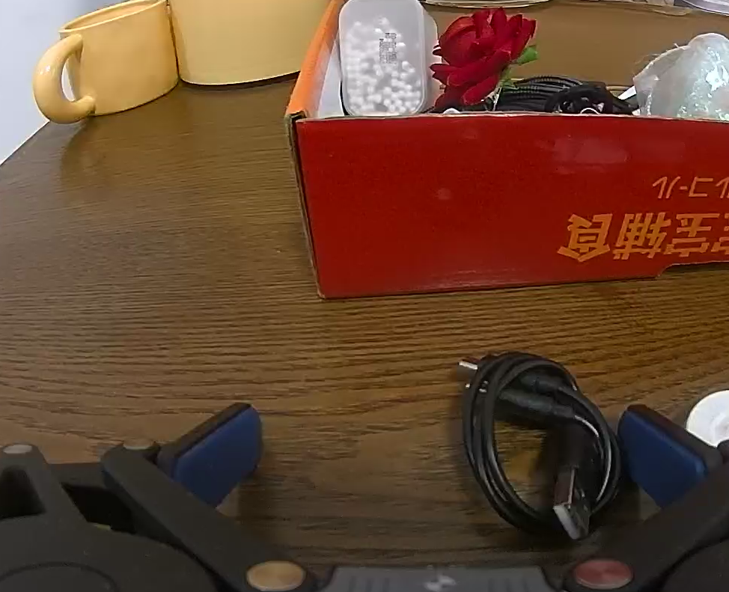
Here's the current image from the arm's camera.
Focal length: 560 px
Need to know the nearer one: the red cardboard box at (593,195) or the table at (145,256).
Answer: the red cardboard box
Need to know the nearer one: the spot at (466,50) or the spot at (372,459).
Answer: the spot at (372,459)
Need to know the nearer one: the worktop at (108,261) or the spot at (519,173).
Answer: the spot at (519,173)
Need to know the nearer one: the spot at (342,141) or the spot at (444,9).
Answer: the spot at (342,141)
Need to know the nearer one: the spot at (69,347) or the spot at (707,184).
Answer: the spot at (707,184)
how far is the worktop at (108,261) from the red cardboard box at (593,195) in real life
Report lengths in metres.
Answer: 0.209 m
